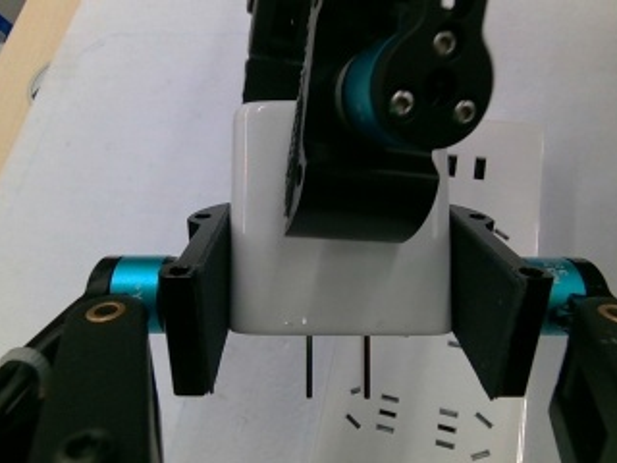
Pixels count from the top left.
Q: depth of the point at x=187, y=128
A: Depth: 30.3 centimeters.
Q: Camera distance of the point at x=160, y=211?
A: Maybe 28.1 centimeters.
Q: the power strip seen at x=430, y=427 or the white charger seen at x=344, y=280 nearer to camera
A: The white charger is nearer the lens.
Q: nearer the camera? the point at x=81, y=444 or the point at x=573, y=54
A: The point at x=81, y=444 is the nearer one.
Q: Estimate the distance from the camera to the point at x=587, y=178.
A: That's 23.6 centimeters.
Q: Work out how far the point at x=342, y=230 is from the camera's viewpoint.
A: Approximately 8.2 centimeters.
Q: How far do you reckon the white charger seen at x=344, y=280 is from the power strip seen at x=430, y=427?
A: I'd say 12.2 centimeters.
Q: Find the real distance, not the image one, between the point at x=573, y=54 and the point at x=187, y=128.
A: About 26.1 centimeters apart.
